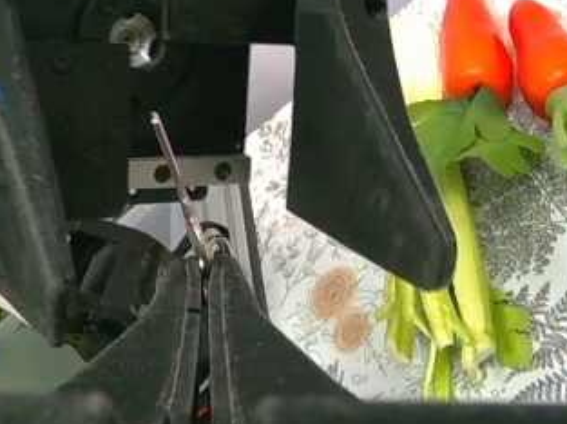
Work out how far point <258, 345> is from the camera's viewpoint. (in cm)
9.8 centimeters

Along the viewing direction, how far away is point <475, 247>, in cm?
40.5 centimeters

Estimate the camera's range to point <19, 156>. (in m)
0.129 meters

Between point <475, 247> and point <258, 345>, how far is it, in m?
0.326 meters

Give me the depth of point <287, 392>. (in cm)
8.2 centimeters

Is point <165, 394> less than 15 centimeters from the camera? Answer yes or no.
Yes

